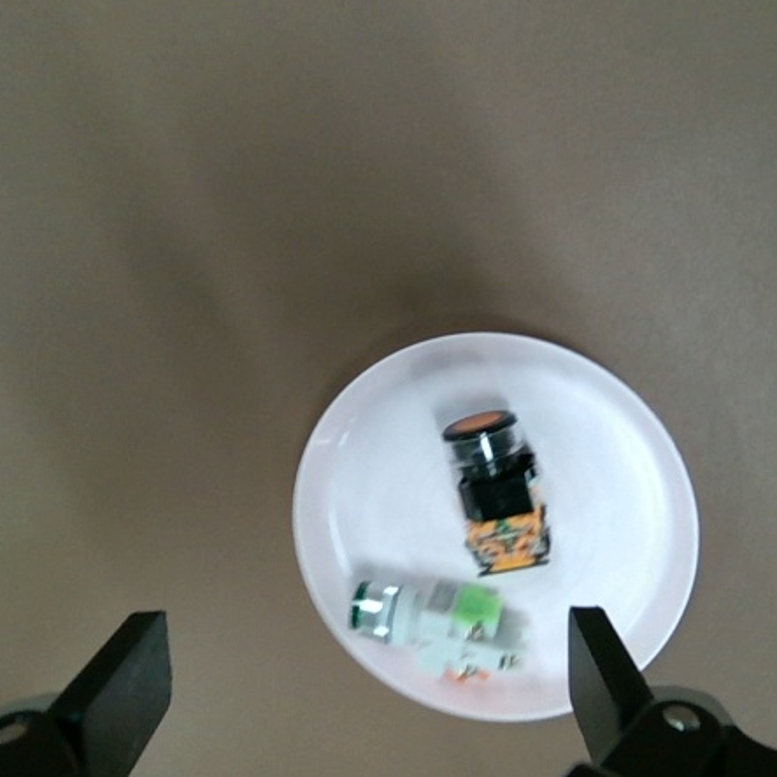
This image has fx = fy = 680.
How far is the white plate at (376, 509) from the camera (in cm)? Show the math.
Actual size ≈ 18.5 cm
Edge pixels: (327, 625), (660, 424)
Size in the image = sqrt((660 - 327)^2 + (625 - 424)^2) = 389 px
Depth = focal length * actual size / size in the image = 680 * 18.5 / 389 = 32.3 cm
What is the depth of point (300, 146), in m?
0.321
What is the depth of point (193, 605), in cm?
37.0
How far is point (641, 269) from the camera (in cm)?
29.5
